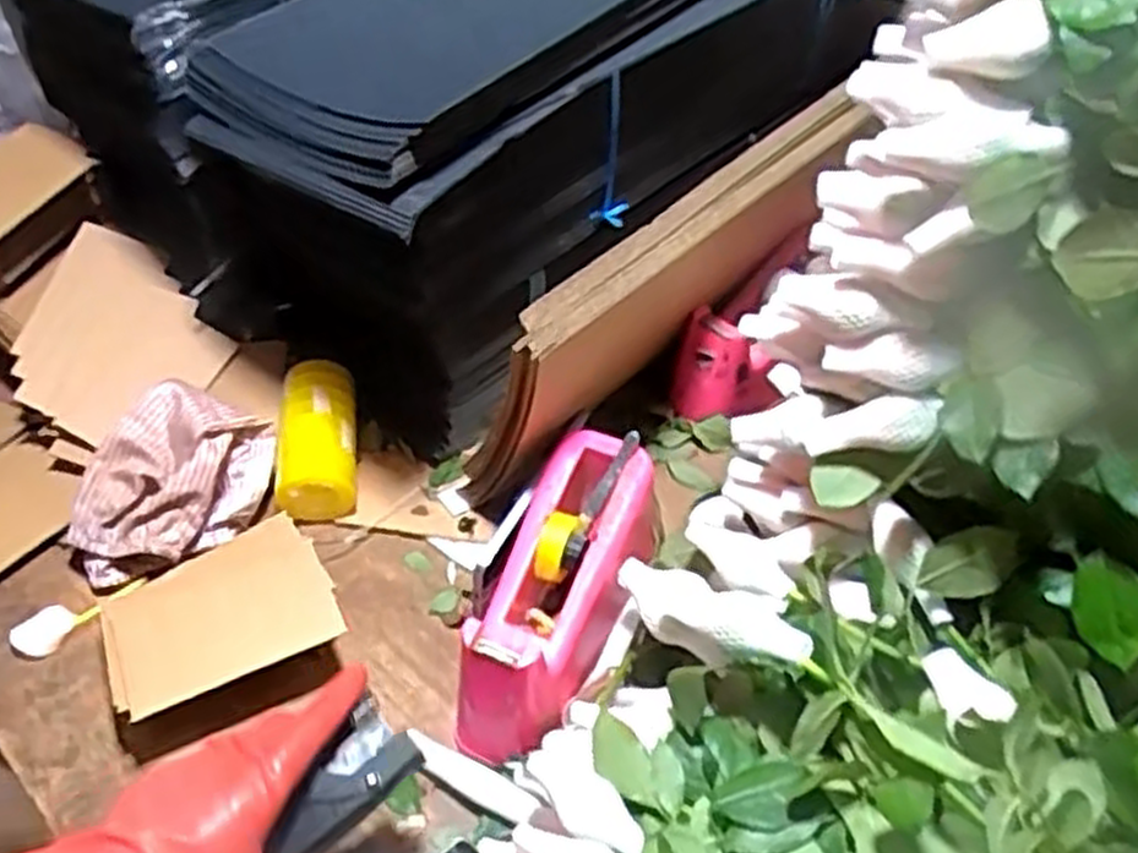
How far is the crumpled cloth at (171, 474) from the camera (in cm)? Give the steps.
Edges: (194, 387), (102, 592)
True size ≈ 17.0 cm
Size in the image = sqrt((194 - 102)^2 + (592 - 387)^2) = 225 px
Focal length ≈ 970 px
Depth = focal length * true size / size in the image = 970 * 17.0 / 225 = 73.3 cm
